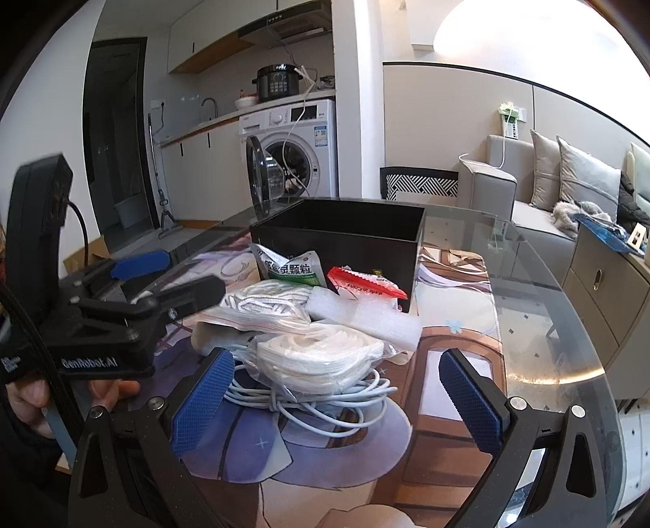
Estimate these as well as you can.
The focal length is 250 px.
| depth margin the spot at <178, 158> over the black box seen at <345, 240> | 143.9 centimetres |
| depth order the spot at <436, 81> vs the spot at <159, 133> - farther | the spot at <159, 133> |
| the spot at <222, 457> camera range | 11.7 centimetres |
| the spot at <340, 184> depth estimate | 124.9 centimetres |
